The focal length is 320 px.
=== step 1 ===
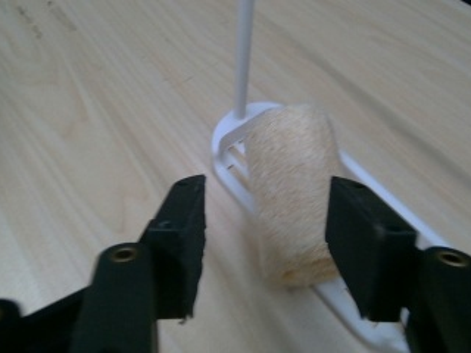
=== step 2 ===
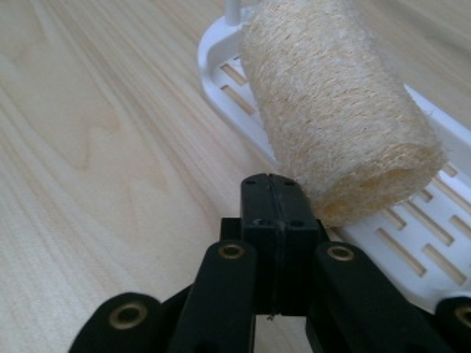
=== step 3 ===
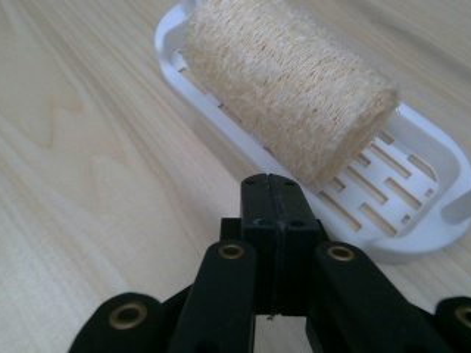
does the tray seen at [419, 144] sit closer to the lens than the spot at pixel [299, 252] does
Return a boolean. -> false
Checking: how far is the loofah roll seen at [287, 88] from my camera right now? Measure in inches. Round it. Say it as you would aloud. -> four inches
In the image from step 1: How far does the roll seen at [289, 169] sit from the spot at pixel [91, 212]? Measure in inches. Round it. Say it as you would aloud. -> five inches
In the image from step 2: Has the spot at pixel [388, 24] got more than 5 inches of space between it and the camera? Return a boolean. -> true
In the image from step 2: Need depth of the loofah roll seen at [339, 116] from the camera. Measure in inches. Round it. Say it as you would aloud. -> four inches
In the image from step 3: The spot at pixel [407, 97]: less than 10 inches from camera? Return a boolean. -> true
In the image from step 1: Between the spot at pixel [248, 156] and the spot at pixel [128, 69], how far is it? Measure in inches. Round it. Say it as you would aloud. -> five inches
